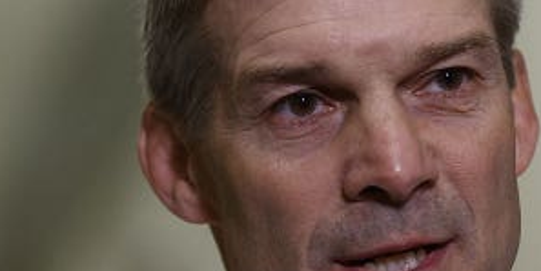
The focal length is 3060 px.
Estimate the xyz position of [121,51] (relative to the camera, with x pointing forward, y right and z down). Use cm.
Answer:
(718, -35, -20)

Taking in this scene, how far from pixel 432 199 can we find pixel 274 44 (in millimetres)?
263

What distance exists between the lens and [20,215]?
7230 millimetres

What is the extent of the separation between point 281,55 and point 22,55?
12.7ft

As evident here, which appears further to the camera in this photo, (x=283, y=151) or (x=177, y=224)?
(x=177, y=224)

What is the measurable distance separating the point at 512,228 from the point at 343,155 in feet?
0.80

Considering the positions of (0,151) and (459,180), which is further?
(0,151)

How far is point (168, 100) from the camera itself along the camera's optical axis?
3662 millimetres

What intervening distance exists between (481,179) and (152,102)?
2.16 ft

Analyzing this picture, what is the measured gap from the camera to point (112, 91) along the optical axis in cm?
722

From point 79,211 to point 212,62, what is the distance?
386cm

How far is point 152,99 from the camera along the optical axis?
3.77 meters

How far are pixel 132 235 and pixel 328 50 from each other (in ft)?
13.3

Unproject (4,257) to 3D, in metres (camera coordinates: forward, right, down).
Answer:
(7.36, -0.64, 0.29)

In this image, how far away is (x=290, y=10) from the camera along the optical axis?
324 centimetres

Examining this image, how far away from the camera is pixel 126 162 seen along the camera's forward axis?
23.9 feet

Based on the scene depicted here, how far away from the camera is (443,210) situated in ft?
10.3

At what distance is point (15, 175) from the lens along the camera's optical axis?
724 cm

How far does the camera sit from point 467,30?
130 inches

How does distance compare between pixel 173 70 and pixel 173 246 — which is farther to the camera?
pixel 173 246

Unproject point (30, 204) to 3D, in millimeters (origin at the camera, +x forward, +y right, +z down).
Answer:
(7254, -570, 164)
